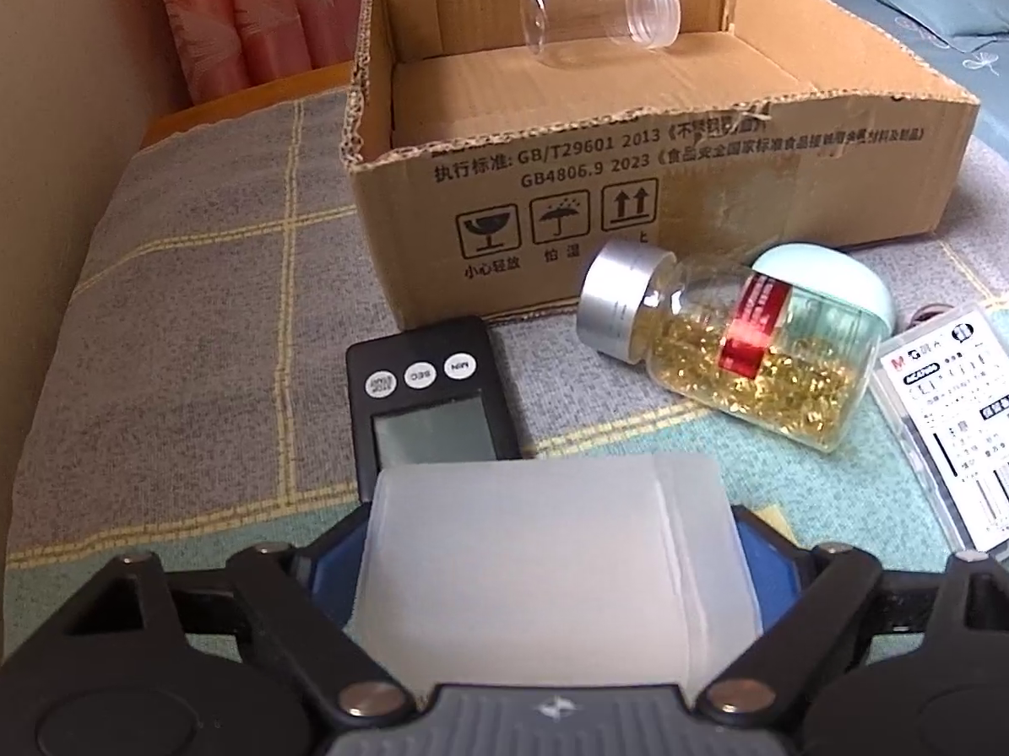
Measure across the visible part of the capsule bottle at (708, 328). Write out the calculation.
Physical span ≈ 9.3 cm
Endpoints: (585, 281), (864, 387)
Span in pixels = √((864 - 585)² + (387 - 281)²) = 298 px
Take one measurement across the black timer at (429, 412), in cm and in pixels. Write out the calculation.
Physical span ≈ 5.4 cm
Endpoints: (352, 433), (507, 391)
Span in pixels = √((507 - 352)² + (433 - 391)²) = 161 px
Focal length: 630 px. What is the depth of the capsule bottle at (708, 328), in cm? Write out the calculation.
Depth = focal length × physical span / span in pixels = 630 × 9.3 / 298 = 19.7 cm
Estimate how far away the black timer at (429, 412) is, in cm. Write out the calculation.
Depth = focal length × physical span / span in pixels = 630 × 5.4 / 161 = 21.1 cm
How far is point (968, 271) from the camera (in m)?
0.256
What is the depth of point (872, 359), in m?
0.181
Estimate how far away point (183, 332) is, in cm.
23.9
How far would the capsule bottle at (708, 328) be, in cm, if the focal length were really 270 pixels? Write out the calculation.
Depth = focal length × physical span / span in pixels = 270 × 9.3 / 298 = 8.4 cm
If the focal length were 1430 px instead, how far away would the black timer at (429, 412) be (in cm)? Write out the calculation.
Depth = focal length × physical span / span in pixels = 1430 × 5.4 / 161 = 48.0 cm
